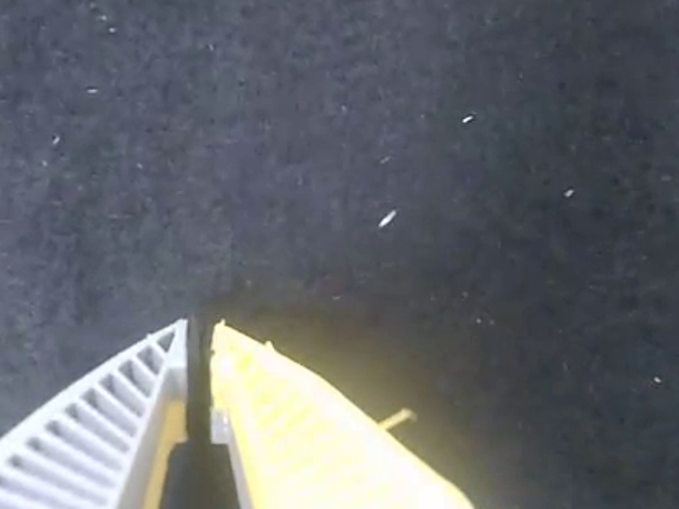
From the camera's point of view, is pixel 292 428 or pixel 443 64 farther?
pixel 443 64

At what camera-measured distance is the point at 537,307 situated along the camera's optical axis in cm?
14.4

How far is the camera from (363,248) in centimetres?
14.1

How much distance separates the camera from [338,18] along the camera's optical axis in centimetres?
14.1

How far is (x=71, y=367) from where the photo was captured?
0.133m

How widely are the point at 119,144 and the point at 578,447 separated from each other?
0.102 meters

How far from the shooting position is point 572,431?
14.4 centimetres

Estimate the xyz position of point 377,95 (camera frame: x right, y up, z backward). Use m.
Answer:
(0.007, 0.030, -0.142)

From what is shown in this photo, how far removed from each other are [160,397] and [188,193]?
45 mm

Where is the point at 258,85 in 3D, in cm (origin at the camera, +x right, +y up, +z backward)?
(-1.5, 3.2, -13.9)

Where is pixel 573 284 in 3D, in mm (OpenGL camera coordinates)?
(44, -5, -145)

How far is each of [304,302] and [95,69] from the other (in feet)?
0.194

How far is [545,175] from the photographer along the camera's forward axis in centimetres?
14.5

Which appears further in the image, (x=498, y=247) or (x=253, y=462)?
(x=498, y=247)

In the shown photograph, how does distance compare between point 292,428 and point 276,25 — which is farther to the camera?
point 276,25

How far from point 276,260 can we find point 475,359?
41 mm

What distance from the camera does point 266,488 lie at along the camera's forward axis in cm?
9.1

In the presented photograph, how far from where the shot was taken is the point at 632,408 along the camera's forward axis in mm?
146

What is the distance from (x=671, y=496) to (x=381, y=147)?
8.4 centimetres

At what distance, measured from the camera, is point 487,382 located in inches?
5.62
